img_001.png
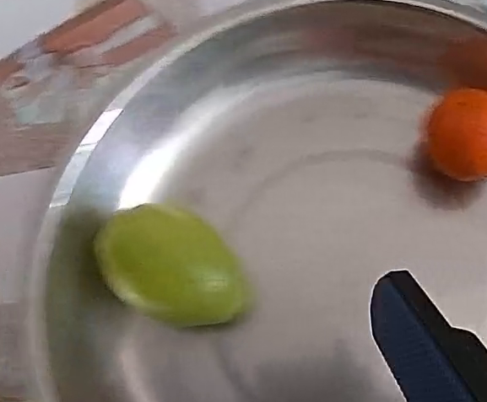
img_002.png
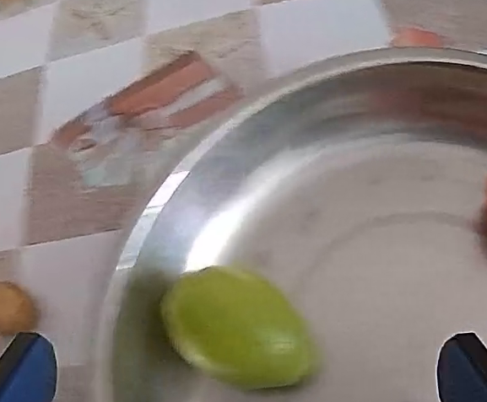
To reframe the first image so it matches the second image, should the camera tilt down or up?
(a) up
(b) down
(a) up
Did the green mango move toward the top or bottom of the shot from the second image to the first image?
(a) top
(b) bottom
(a) top
